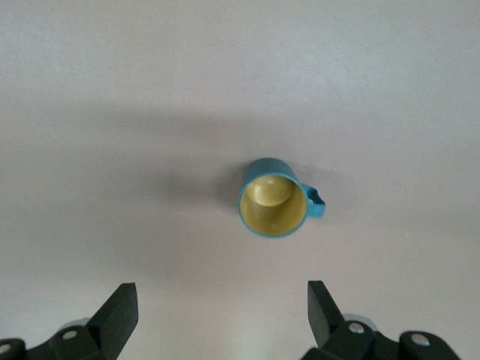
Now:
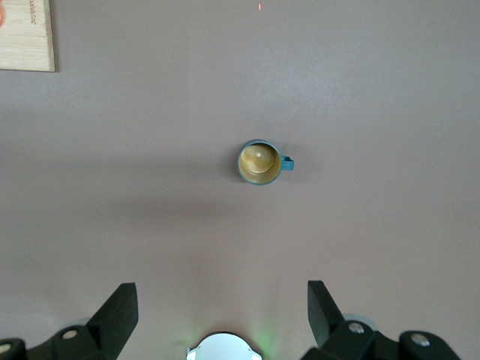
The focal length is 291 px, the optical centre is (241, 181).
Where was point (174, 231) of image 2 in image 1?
[145, 270]
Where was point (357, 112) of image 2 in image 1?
[424, 131]
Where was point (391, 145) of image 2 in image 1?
[466, 182]
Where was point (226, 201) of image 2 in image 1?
[220, 238]
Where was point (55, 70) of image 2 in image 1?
out of view
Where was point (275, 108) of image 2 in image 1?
[303, 114]
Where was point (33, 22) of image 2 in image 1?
out of view
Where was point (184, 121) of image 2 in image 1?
[165, 122]
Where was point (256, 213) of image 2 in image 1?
[260, 258]
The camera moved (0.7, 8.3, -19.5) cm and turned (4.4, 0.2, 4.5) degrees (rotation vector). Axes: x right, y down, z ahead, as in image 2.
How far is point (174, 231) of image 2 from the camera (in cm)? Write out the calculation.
In image 1: (145, 270)
Lens distortion: small
Without the rotation = (145, 270) rotated by (-4.4, -0.2, -4.5) degrees = (150, 303)
Parallax in y = 303 − 231 = 72 px
Pixels from centre = 303 − 181 = 122 px
Depth = (focal length × move down − pixels from centre × move ahead) ÷ parallax = (291 × 8.3 − 122 × (-19.5)) ÷ 72 = (2415.3 − (-2379)) ÷ 72 = 4794.3 ÷ 72 = 66.6 cm
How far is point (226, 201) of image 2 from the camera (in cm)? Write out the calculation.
In image 1: (220, 238)
Lens distortion: small
Without the rotation = (220, 238) rotated by (-4.4, -0.2, -4.5) degrees = (224, 263)
Parallax in y = 263 − 201 = 62 px
Pixels from centre = 263 − 181 = 82 px
Depth = (focal length × move down − pixels from centre × move ahead) ÷ parallax = (291 × 8.3 − 82 × (-19.5)) ÷ 62 = (2415.3 − (-1599)) ÷ 62 = 4014.3 ÷ 62 = 64.7 cm
